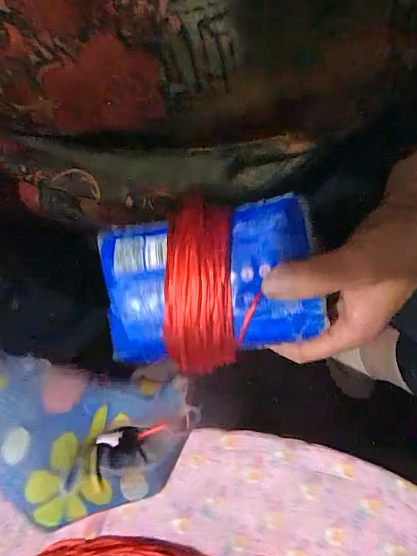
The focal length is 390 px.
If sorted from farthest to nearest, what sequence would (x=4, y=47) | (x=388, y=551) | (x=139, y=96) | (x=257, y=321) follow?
1. (x=388, y=551)
2. (x=257, y=321)
3. (x=139, y=96)
4. (x=4, y=47)

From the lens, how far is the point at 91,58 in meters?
0.17

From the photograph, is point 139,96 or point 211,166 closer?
point 139,96

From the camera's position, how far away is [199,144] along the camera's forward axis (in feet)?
0.73

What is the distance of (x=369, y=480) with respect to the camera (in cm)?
31.8

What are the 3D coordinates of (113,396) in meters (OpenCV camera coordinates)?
(-0.048, 0.061, 0.212)

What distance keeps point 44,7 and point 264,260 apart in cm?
15.0

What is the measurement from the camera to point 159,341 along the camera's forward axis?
23.3 cm

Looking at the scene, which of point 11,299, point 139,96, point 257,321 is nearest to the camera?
point 139,96

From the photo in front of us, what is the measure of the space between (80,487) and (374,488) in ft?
0.80

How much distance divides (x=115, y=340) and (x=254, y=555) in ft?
0.75

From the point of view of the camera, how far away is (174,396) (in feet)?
0.70

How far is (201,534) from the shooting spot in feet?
1.11

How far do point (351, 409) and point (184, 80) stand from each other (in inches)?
23.13

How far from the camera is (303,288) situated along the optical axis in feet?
0.68

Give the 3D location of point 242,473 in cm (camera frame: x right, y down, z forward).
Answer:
(3.1, 16.5, 33.6)

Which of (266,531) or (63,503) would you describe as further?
(266,531)

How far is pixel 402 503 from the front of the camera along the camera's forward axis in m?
0.31

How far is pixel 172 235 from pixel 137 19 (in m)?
0.11

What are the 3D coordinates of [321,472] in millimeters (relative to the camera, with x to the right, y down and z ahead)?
(95, 159, 321)

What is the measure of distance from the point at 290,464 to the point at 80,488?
0.646 ft

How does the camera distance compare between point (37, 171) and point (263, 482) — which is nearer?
point (37, 171)

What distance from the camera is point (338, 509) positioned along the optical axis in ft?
1.05
